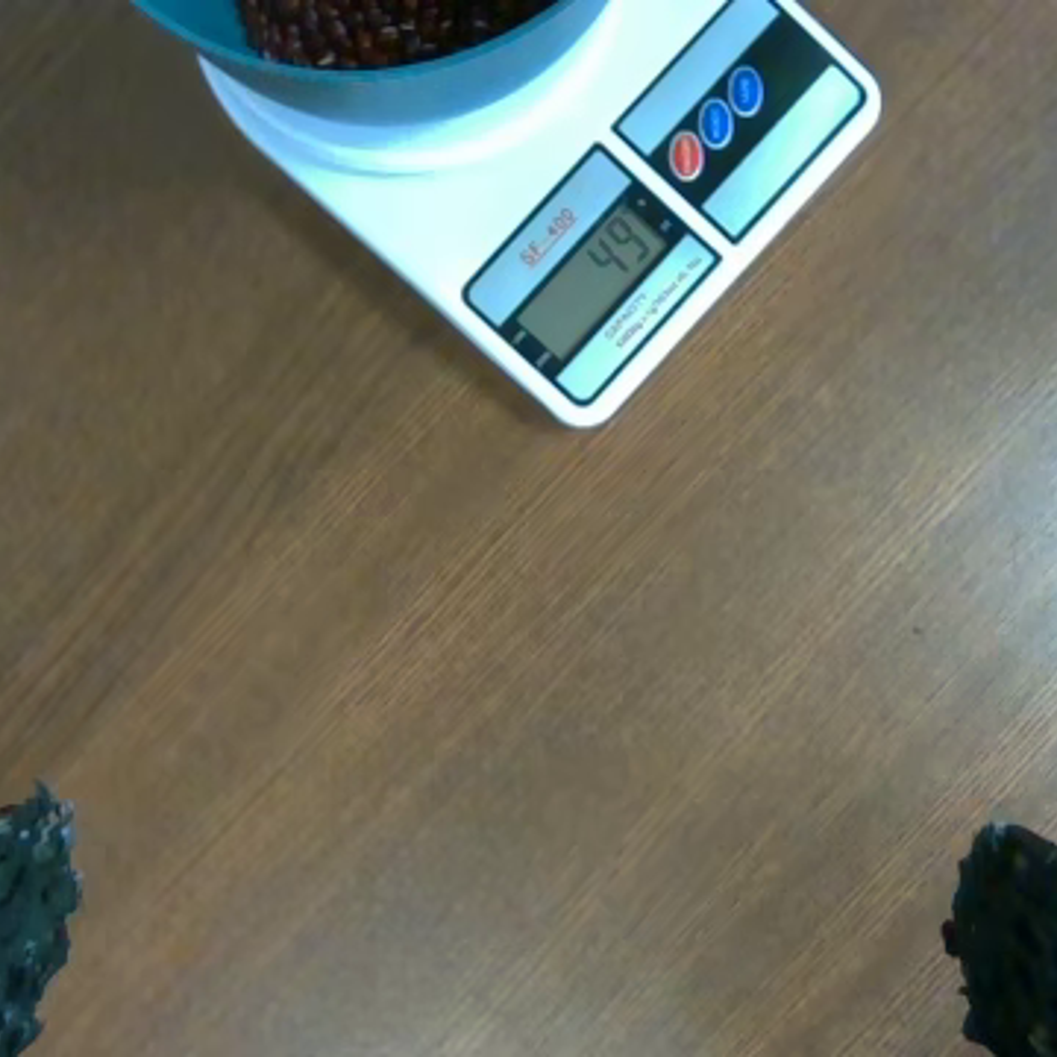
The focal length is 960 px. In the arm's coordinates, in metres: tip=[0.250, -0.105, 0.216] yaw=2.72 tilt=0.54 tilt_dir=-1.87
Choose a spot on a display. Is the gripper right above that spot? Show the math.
Display: pixel (618, 253)
Where the gripper would land: (573, 684)
Offset right in the image ≈ 0.014 m
Offset up in the image ≈ 0.140 m
Image right, in the arm's axes = (cos(yaw), sin(yaw)) = (cos(2.72), sin(2.72)) = (-0.912, 0.409)
Image up, in the arm's axes = (-sin(yaw), cos(yaw)) = (-0.409, -0.912)
Move = offset right × image right + offset up × image up = 0.014 × (-0.912, 0.409) + 0.140 × (-0.409, -0.912) = (-0.070, -0.122) m
Target = tip + move = (0.250, -0.105) + (-0.070, -0.122) = (0.180, -0.227) m
Distance to move = √((-0.070)² + (-0.122)²) = 0.141 m
Lined up (within 0.02 m)? 0.141 ≥ 0.02, so no
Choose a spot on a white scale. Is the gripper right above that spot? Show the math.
White scale: pixel (571, 209)
Where the gripper would land: (573, 684)
Offset right in the image ≈ -0.002 m
Offset up in the image ≈ 0.154 m
Image right, in the arm's axes = (cos(yaw), sin(yaw)) = (cos(2.72), sin(2.72)) = (-0.912, 0.409)
Image up, in the arm's axes = (-sin(yaw), cos(yaw)) = (-0.409, -0.912)
Move = offset right × image right + offset up × image up = -0.002 × (-0.912, 0.409) + 0.154 × (-0.409, -0.912) = (-0.061, -0.141) m
Target = tip + move = (0.250, -0.105) + (-0.061, -0.141) = (0.189, -0.246) m
Distance to move = √((-0.061)² + (-0.141)²) = 0.154 m
Lined up (within 0.02 m)? 0.154 ≥ 0.02, so no
